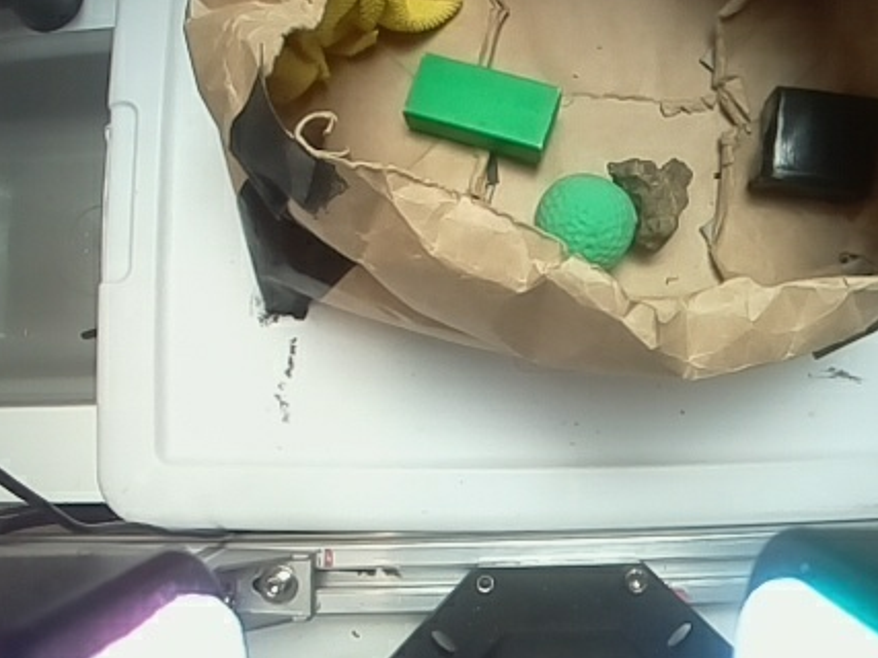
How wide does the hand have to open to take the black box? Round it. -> approx. 0.05 m
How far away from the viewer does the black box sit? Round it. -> approx. 0.27 m
